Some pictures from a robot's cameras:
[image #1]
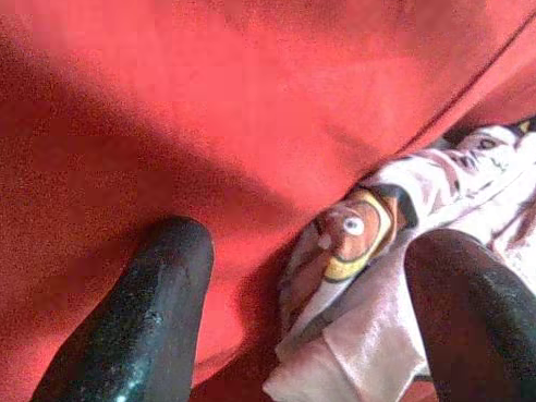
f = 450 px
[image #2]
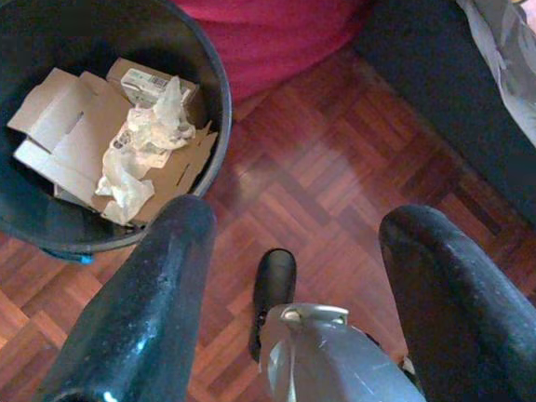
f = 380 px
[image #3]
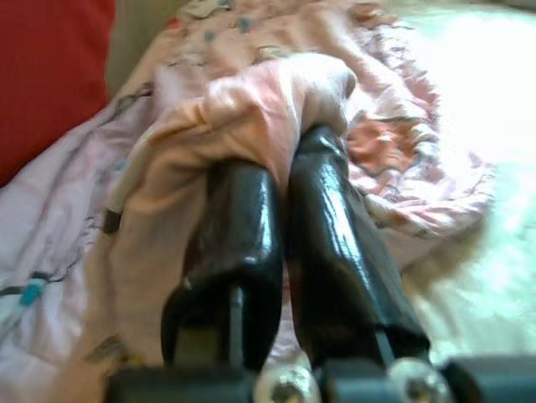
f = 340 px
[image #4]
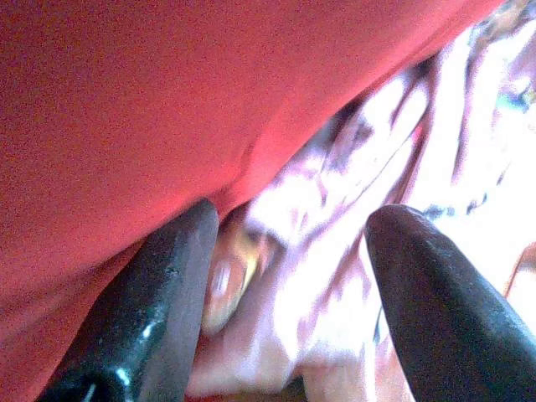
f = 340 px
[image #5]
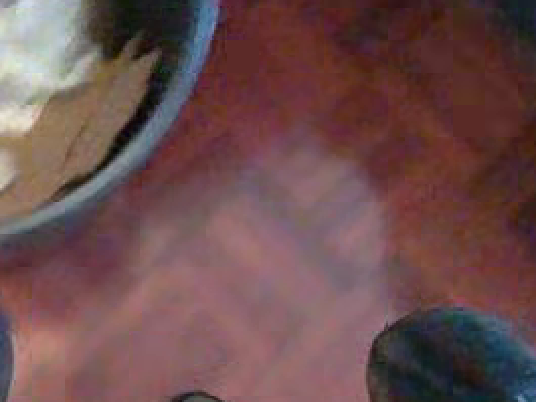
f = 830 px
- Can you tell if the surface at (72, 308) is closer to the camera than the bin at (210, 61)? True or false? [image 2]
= False
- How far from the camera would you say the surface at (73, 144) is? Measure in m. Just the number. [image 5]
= 0.555
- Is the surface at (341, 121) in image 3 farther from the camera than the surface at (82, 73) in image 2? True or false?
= False
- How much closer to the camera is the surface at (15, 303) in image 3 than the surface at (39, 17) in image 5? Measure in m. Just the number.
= 0.174
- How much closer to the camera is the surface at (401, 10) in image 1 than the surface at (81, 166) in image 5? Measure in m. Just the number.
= 0.419
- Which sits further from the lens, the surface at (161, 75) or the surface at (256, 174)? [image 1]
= surface at (256, 174)
